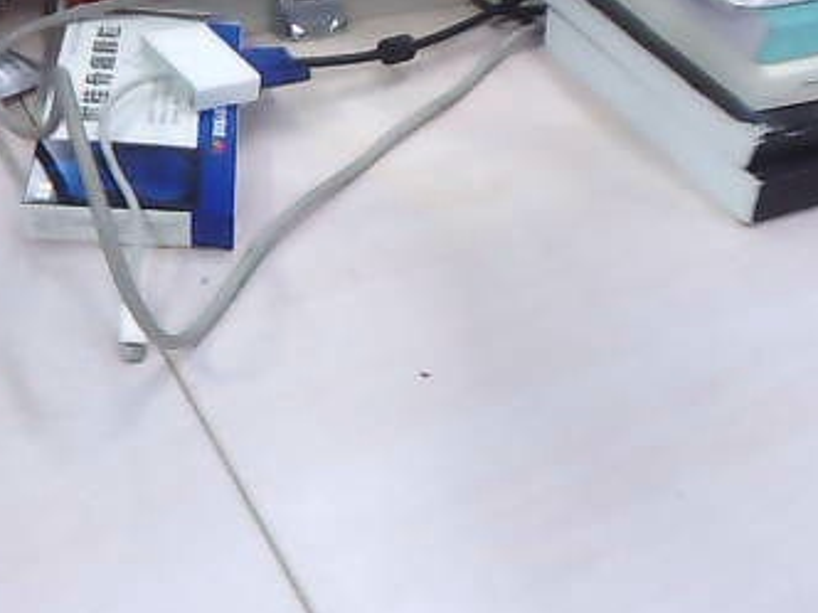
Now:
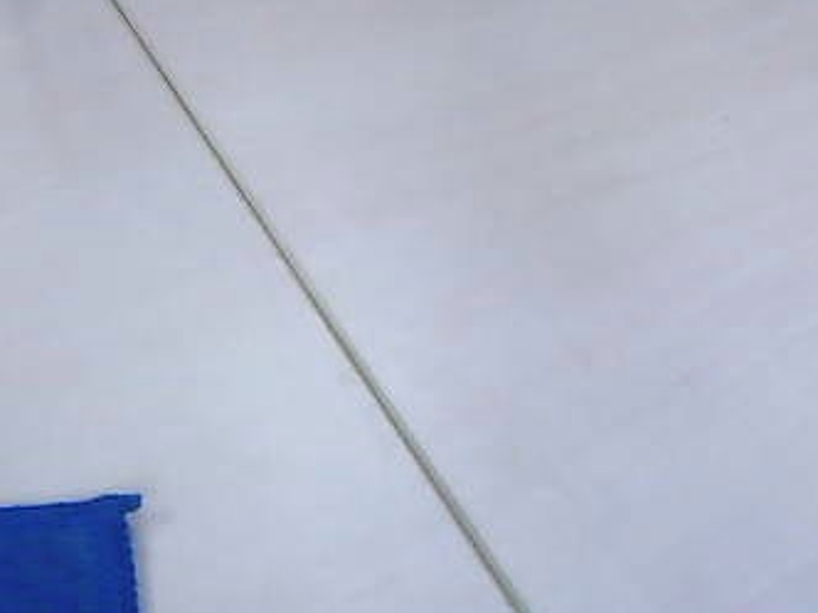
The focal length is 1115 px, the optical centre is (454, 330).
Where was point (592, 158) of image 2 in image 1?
[572, 536]
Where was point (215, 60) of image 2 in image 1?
[274, 460]
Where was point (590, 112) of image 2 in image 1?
[571, 492]
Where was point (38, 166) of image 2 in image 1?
[136, 564]
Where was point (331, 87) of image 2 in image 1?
[364, 480]
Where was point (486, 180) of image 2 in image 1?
[486, 561]
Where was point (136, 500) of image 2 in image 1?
out of view
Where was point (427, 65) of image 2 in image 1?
[441, 455]
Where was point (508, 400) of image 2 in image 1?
out of view
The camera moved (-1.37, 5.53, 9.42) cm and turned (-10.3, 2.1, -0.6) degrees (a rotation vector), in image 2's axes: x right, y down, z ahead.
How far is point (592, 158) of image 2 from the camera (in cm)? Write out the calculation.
Match in image 1: (572, 536)
Lens distortion: small
With the camera's turn undone = (572, 536) rotated by (10.3, -2.1, 0.6) degrees = (528, 334)
Disparity in y = 334 - 158 = 176 px
Pixels from centre = 334 - 330 = 4 px
Depth = (focal length · move down - pixels from centre · move ahead) / disparity = (1115 · 5.53 - 4 · 9.42) / 176 = (6165.95 - 37.68) / 176 = 6128.27 / 176 = 34.8 cm
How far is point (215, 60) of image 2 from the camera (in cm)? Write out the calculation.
Match in image 1: (274, 460)
Lens distortion: small
With the camera's turn undone = (274, 460) rotated by (10.3, -2.1, 0.6) degrees = (232, 257)
Disparity in y = 257 - 60 = 197 px
Pixels from centre = 257 - 330 = -73 px
Depth = (focal length · move down - pixels from centre · move ahead) / disparity = (1115 · 5.53 - (-73) · 9.42) / 197 = (6165.95 - (-687.66)) / 197 = 6853.61 / 197 = 34.8 cm
